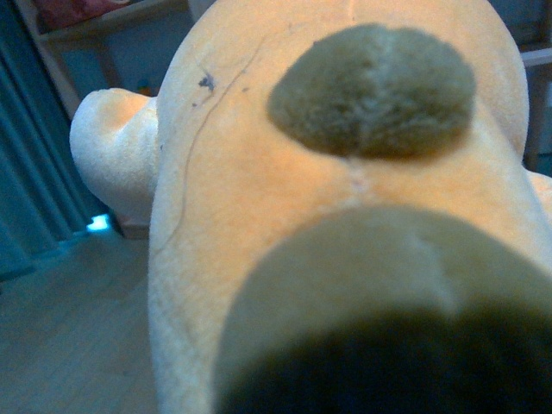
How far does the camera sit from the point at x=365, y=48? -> It's 7.1 cm away.
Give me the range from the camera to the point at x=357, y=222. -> That's 6.5 cm.
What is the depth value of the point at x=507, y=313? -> The camera is 5.6 cm from the point at x=507, y=313.
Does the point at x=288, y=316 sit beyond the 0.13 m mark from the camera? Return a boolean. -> false
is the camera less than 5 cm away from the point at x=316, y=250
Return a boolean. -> false
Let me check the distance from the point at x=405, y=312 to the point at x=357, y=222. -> My estimate is 1.8 cm.
